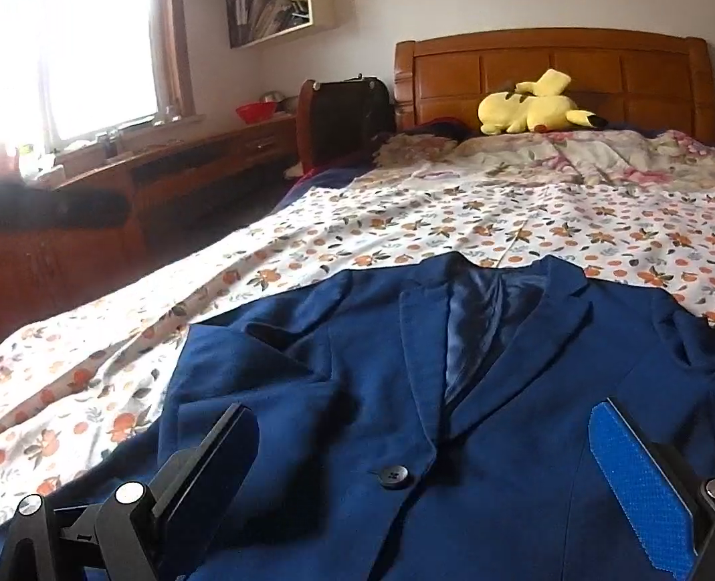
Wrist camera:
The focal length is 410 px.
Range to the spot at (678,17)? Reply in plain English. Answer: 1.089 metres from the camera.
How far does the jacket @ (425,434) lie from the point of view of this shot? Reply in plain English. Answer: Looks like 0.282 metres.
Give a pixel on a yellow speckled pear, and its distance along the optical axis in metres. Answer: I can't answer that: there isn't a yellow speckled pear in the photo.
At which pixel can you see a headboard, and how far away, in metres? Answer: (550,59), 1.430 metres
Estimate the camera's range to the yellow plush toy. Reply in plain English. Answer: Roughly 1.392 metres.
